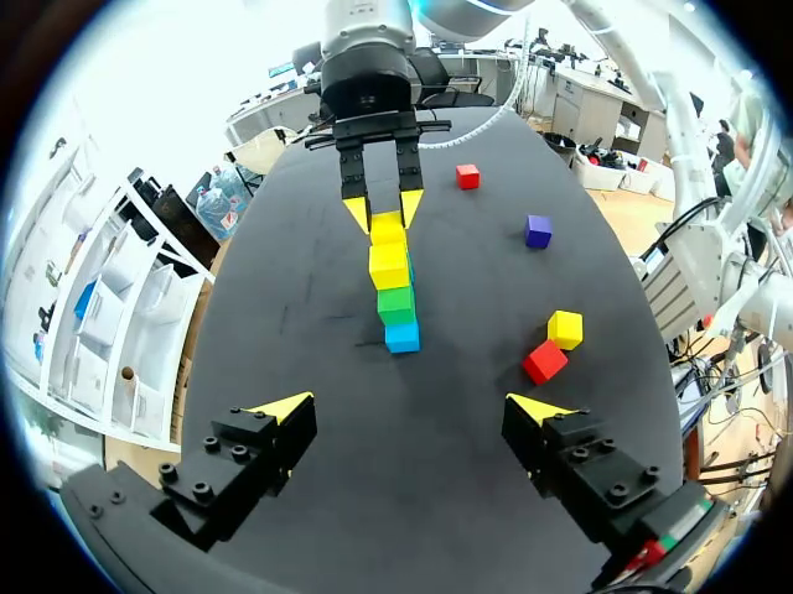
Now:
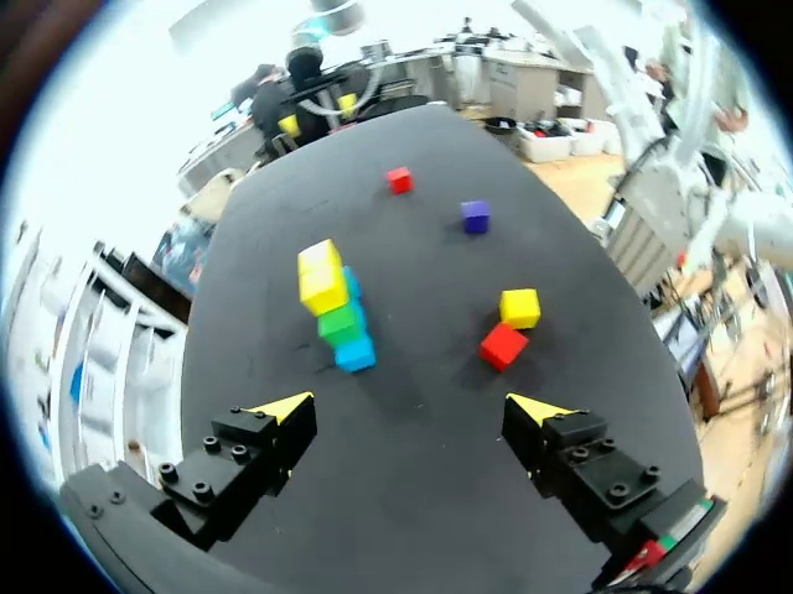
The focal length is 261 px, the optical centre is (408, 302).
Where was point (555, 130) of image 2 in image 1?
[609, 160]
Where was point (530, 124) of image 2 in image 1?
[587, 148]
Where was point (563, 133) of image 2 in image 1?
[616, 164]
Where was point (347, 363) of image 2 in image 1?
[395, 343]
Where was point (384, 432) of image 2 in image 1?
[415, 420]
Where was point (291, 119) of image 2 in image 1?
moved
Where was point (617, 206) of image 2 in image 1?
[657, 251]
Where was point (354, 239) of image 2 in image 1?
[416, 223]
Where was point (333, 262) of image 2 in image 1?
[403, 242]
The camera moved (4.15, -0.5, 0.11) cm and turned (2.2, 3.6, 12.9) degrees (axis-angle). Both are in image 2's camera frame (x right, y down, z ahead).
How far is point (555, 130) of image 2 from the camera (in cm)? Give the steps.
In image 1: (609, 160)
Lens distortion: too large to triangulate
Estimated depth ≈ 140.9 cm
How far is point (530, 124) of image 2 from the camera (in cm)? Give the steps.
In image 1: (587, 148)
Lens distortion: too large to triangulate
Estimated depth ≈ 143.6 cm
